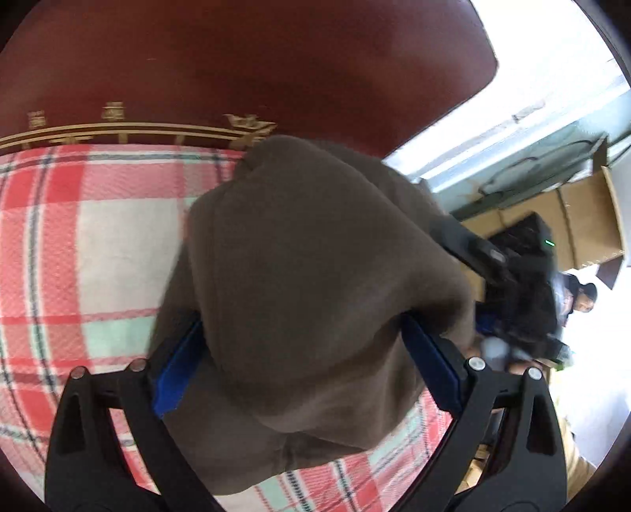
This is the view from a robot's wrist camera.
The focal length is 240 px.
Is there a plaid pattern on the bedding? Yes, it's plaid.
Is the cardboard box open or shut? Open
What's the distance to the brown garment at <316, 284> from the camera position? ~8.8 cm
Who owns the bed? Can't tell from the photo.
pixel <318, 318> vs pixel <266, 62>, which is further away Pixel <266, 62>
